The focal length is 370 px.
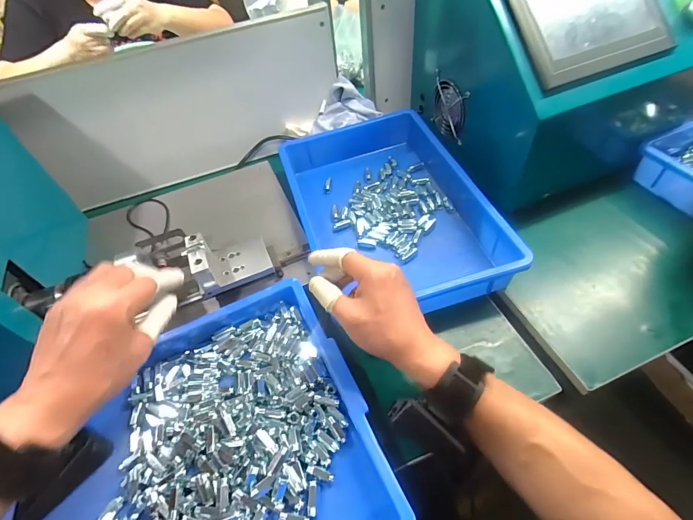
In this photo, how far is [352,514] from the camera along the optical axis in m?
0.347

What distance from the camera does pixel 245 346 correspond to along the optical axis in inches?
17.88

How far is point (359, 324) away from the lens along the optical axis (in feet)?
1.131

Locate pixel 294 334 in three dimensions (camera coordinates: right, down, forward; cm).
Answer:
(-6.3, 8.9, 44.8)

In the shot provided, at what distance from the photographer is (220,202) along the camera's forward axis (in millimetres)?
598

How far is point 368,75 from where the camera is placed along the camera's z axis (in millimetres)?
692

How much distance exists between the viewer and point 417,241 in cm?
53.5

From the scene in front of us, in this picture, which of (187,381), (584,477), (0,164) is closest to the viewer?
(584,477)

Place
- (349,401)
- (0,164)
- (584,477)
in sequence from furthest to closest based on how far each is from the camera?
1. (0,164)
2. (349,401)
3. (584,477)

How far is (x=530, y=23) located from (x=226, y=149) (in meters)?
0.558

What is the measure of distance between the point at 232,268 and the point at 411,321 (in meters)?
0.240

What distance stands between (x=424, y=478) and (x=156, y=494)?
1.003 feet

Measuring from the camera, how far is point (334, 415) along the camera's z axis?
1.297ft

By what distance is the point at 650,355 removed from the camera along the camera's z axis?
40.6cm

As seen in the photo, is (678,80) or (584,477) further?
(678,80)

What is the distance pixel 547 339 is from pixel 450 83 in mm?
385

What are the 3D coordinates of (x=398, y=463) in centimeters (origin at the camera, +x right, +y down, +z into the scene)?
(5.3, 20.5, 37.7)

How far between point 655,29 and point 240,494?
2.293 feet

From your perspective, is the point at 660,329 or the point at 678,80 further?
the point at 678,80

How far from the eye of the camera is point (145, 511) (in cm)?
35.3

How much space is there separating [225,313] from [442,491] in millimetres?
339

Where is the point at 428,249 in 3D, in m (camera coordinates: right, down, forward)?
(0.116, -0.014, 0.528)
